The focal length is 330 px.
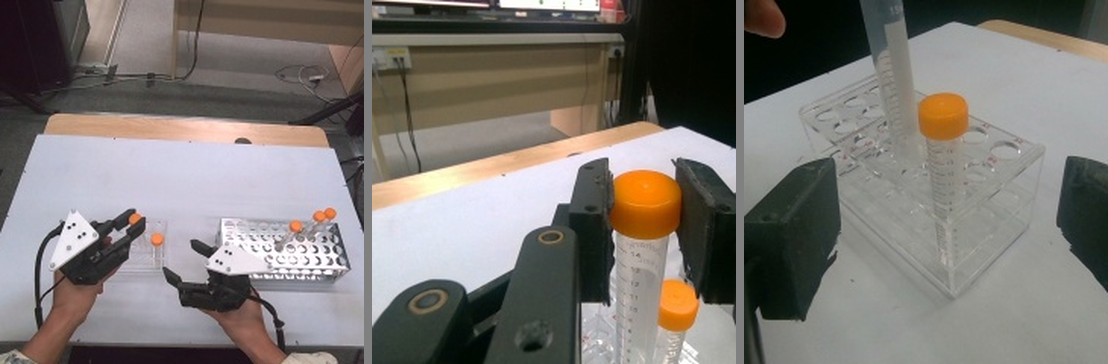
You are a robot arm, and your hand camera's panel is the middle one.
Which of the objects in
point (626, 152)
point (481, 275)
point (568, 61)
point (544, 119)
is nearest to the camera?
point (481, 275)

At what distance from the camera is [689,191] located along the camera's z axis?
0.09 metres

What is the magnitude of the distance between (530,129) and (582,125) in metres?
0.63

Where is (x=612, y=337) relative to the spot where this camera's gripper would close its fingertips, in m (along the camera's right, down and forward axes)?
(0.005, 0.086, 0.074)

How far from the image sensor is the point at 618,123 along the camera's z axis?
1.74 m

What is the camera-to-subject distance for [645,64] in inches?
60.33

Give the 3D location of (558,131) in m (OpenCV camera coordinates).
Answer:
(0.038, -0.377, 2.478)

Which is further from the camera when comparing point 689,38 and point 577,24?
point 577,24

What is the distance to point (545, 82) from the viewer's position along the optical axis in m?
1.75

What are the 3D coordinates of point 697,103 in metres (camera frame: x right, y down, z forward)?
(0.610, -0.335, 1.327)

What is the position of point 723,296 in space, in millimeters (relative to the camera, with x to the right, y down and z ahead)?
(44, 30, 80)

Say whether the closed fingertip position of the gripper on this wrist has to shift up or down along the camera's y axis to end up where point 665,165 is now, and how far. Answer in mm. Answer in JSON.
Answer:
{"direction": "up", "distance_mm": 28}

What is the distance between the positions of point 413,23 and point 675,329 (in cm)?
125.6

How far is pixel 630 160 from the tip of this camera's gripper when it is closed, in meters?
0.44

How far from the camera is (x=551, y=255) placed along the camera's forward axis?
0.07m

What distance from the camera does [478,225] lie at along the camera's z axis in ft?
1.27

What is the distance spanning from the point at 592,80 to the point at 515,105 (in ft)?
1.56

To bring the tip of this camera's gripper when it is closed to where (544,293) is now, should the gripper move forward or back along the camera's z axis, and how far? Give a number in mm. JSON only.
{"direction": "back", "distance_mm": 51}

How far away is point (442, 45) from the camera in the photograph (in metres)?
1.46

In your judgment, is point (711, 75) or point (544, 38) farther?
point (544, 38)

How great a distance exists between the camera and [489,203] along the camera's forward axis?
423mm

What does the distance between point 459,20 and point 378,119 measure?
559 millimetres

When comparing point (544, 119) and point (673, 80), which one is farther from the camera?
point (544, 119)

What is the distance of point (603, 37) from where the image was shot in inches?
69.20

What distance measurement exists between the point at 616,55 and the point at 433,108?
1.02 meters

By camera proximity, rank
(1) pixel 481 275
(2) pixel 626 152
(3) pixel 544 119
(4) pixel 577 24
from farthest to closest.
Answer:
1. (3) pixel 544 119
2. (4) pixel 577 24
3. (2) pixel 626 152
4. (1) pixel 481 275

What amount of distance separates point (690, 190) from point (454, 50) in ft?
5.20
